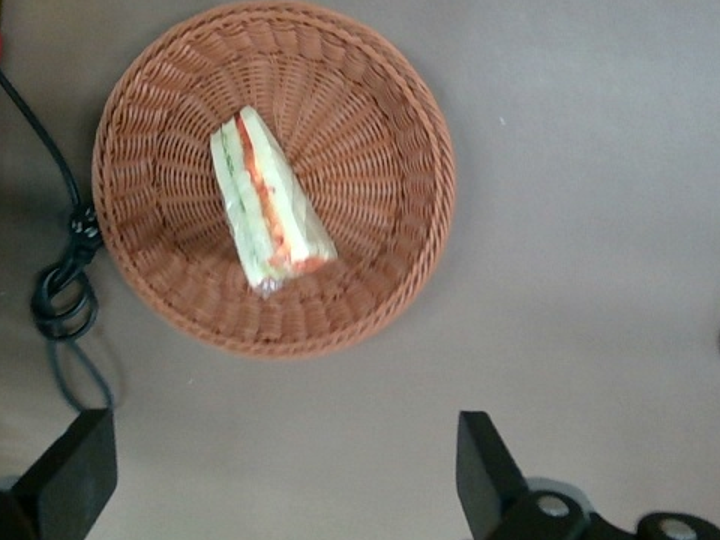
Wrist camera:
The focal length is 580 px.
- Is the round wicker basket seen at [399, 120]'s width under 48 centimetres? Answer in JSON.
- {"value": true}
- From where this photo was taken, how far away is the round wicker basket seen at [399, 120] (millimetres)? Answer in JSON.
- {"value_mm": 479}
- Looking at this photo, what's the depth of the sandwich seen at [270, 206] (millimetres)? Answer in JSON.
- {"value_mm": 430}
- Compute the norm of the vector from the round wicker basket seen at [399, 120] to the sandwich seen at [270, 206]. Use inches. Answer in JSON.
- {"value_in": 5.3}
